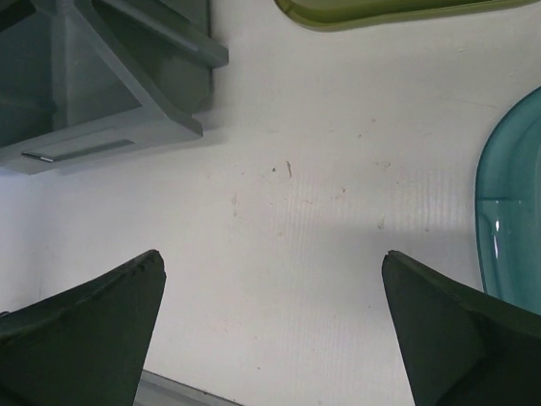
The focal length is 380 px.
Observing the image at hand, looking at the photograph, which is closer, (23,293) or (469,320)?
(469,320)

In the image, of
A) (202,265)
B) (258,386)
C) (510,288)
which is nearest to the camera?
(510,288)

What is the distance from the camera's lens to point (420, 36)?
0.29 metres

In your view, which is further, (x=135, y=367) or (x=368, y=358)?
(x=368, y=358)

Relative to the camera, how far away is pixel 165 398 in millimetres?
417

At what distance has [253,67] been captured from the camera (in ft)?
1.23

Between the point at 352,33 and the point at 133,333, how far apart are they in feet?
0.99

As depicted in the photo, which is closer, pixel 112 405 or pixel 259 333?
pixel 112 405

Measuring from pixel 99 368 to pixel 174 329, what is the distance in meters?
0.34

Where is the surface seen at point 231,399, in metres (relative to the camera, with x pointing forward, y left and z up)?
(0.369, 0.039, -0.197)

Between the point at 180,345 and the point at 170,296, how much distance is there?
0.179ft

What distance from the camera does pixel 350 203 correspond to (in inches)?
12.50

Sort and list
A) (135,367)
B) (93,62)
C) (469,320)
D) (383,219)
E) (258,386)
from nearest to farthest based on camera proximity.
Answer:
(469,320)
(135,367)
(383,219)
(258,386)
(93,62)

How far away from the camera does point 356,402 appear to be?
30.7 cm

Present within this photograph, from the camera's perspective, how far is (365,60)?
1.041 feet

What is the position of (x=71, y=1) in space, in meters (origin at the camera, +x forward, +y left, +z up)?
(0.247, 0.129, 0.130)

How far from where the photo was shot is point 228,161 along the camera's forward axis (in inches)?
15.16

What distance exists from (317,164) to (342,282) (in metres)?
0.10

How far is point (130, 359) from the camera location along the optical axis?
11.4 cm

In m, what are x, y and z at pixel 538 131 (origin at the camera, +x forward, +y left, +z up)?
(0.251, -0.182, 0.048)

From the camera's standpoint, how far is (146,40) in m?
0.31

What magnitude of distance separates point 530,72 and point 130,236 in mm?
422

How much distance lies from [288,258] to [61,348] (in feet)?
0.90
